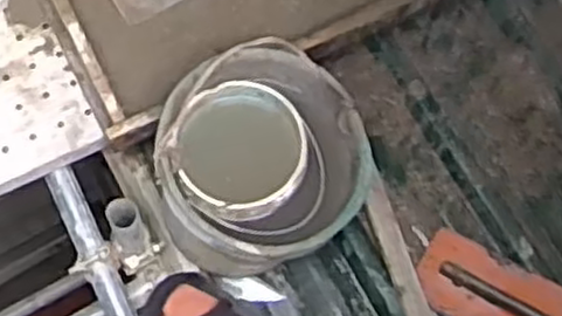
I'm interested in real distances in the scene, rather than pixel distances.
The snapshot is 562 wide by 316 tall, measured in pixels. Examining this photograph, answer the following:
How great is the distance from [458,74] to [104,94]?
701 mm

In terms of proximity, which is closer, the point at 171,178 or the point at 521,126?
the point at 171,178

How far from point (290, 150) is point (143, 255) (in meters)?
0.318

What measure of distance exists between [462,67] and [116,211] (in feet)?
2.484

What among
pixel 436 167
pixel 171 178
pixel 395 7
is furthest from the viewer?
pixel 436 167

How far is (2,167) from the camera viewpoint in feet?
4.692

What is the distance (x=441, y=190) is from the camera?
162.7cm

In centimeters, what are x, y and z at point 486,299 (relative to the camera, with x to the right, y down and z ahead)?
(35.8, 24.5, 155.3)

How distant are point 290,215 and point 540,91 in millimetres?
636

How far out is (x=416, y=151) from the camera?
1.635 metres

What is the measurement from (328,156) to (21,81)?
550mm

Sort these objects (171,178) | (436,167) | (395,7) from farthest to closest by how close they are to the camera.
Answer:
(436,167) → (395,7) → (171,178)

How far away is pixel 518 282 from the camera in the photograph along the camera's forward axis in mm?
1550

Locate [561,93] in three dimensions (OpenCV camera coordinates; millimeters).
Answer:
(538, -126, 1703)

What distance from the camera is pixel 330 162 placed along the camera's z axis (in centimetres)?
133.3

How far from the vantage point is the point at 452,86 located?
5.527 feet

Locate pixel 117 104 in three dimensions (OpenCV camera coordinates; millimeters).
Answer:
(-263, -85, 1365)

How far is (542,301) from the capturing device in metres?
1.546

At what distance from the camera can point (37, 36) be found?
1473 millimetres

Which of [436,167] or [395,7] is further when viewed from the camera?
[436,167]

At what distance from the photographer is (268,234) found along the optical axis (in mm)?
1323

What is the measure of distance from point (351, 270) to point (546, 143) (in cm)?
44.3

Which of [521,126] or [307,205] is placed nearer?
[307,205]
